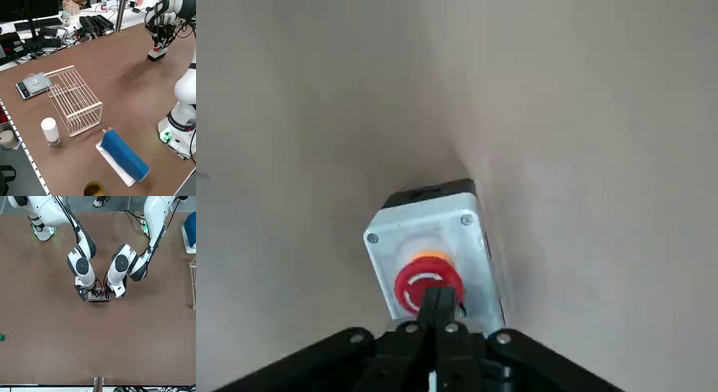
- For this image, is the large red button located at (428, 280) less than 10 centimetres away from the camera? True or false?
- false
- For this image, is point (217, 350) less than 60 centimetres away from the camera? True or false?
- true
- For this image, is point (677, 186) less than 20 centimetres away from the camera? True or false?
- false
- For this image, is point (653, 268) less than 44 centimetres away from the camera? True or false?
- true
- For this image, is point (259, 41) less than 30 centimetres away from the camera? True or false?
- true
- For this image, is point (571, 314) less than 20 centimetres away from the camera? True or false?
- false
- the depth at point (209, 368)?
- roughly 32.2 centimetres
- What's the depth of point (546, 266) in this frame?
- roughly 27.1 centimetres
